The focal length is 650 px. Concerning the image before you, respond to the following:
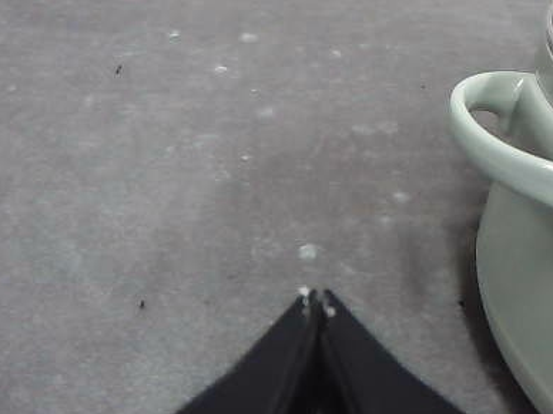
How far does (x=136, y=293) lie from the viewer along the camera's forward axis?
1.002ft

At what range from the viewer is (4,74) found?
49.2 cm

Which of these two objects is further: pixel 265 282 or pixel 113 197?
pixel 113 197

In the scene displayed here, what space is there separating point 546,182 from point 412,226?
0.178m

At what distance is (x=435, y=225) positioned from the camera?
349mm

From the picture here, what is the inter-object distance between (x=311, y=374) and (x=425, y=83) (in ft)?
1.367

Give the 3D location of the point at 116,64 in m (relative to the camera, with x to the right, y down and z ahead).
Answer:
(-0.125, -0.112, 0.511)

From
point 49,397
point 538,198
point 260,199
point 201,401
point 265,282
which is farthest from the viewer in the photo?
point 260,199

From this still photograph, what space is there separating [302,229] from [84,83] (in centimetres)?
23.2

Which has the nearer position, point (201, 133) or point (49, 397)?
point (49, 397)

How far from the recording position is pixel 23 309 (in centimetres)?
29.7

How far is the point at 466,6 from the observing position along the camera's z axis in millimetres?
642

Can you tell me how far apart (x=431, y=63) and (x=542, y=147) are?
0.345m

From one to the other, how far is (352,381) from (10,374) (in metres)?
0.215

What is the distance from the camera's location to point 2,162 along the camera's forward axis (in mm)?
394

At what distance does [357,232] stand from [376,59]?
0.236m

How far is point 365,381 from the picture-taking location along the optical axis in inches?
3.61

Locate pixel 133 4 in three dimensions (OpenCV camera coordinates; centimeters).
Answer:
(-13.7, -19.4, 62.3)

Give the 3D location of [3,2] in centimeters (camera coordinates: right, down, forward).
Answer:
(-25.4, -19.3, 61.8)

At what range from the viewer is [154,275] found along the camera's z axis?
316 mm

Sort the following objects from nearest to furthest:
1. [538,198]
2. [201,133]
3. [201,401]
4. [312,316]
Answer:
[201,401]
[312,316]
[538,198]
[201,133]

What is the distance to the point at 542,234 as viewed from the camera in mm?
209

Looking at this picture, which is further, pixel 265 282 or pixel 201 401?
pixel 265 282
